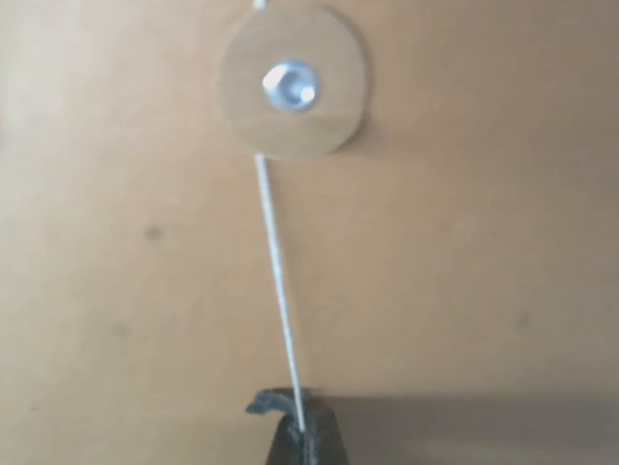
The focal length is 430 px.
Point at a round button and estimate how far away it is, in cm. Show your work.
Location: (294, 82)
Edge pixels: (262, 86), (318, 86)
Size in pixels = 318 - 262 = 56 px
True size ~ 1.0 cm
Depth = focal length * true size / size in pixels = 430 * 1.0 / 56 = 7.7 cm
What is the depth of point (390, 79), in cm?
7.8
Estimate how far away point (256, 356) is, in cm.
10.0
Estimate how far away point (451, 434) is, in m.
0.102
